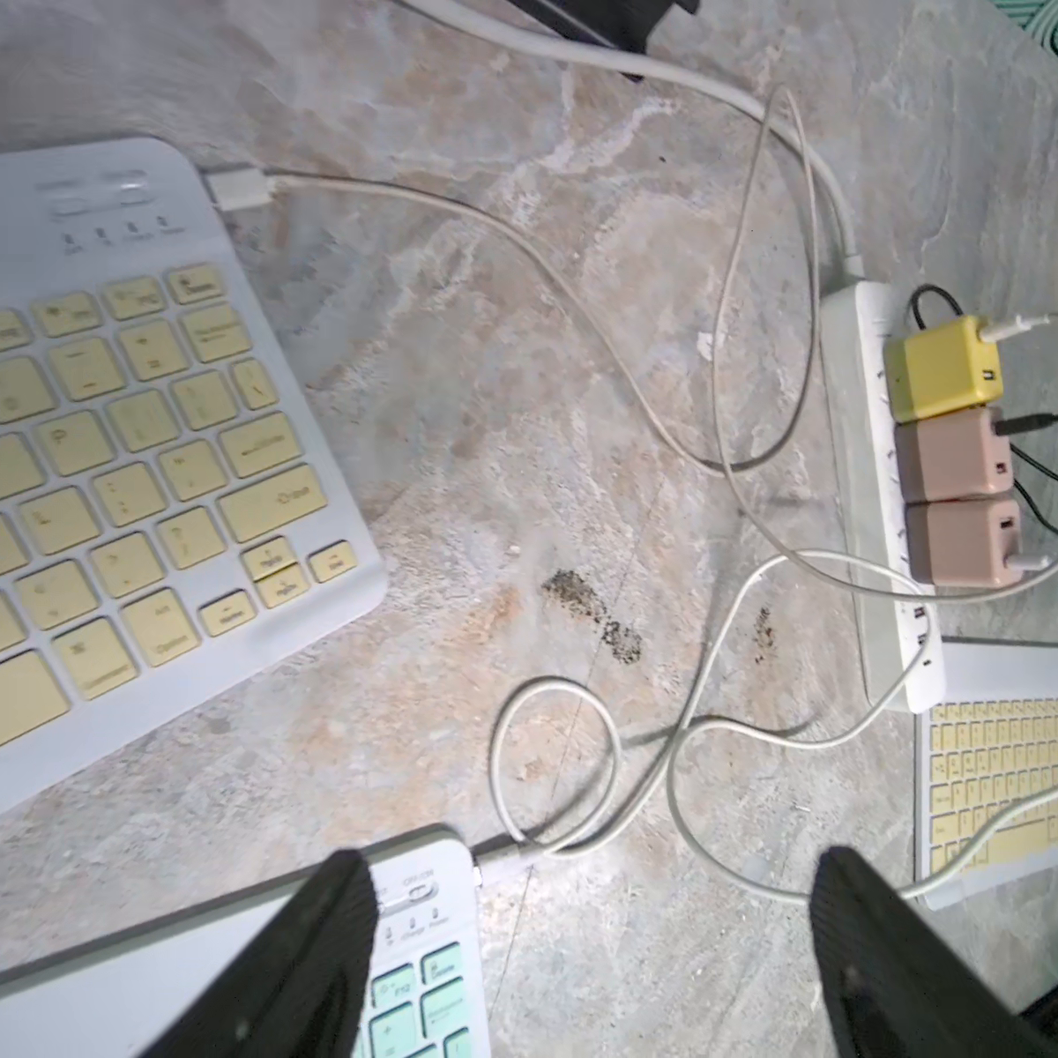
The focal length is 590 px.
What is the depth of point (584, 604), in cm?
25.6
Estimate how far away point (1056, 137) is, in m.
0.510
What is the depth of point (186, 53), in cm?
19.8
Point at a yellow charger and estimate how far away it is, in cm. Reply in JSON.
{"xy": [941, 367], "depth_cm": 31.0}
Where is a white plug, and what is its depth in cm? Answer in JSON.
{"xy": [501, 858], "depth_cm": 22.5}
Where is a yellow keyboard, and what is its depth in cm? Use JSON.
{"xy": [9, 474], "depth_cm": 16.6}
